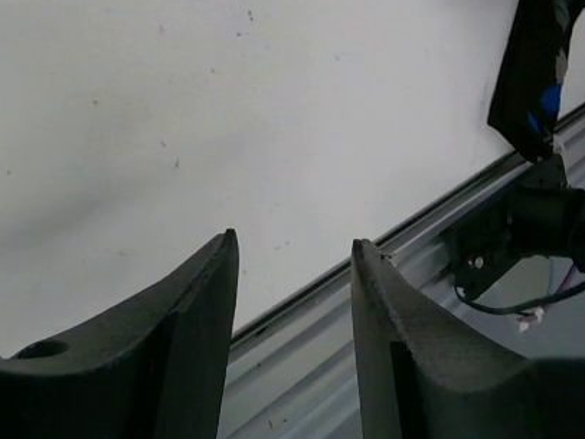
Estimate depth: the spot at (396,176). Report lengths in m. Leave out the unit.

0.438

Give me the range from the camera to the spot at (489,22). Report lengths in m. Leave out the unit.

0.502

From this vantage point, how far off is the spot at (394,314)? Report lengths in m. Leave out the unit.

0.093

